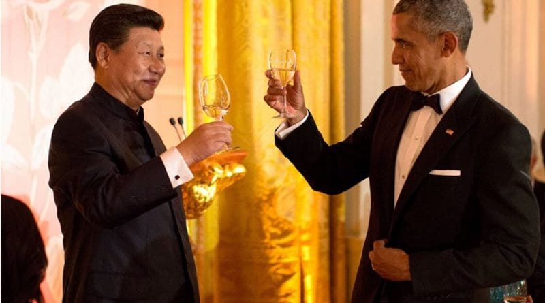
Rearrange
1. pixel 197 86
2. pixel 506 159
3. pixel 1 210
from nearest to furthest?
pixel 506 159 < pixel 1 210 < pixel 197 86

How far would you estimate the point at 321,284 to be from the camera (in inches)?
156

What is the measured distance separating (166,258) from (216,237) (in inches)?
65.2

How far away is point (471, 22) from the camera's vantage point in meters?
2.28

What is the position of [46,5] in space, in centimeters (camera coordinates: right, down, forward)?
(-89, -58, 320)

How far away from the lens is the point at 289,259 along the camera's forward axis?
3.85m

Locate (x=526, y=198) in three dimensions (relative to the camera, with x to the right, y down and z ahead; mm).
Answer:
(653, 121, 2078)

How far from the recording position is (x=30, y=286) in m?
2.70

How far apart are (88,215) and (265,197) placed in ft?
5.97

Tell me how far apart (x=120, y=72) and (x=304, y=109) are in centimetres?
57

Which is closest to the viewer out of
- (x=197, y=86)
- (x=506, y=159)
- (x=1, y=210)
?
(x=506, y=159)

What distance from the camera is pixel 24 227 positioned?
9.46ft

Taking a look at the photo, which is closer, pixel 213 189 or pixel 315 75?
pixel 213 189

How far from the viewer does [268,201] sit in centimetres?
381

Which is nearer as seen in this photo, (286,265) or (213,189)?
(213,189)

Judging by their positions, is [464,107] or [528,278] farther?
[528,278]

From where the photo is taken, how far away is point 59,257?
10.8 feet

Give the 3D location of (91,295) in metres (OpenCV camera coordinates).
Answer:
(-0.47, 0.38, 2.11)

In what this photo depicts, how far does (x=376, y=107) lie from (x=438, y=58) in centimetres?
35

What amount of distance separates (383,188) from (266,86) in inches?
62.7

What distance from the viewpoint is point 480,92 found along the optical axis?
7.39 ft

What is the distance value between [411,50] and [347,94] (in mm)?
1824

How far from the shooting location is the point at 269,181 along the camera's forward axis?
12.5 feet
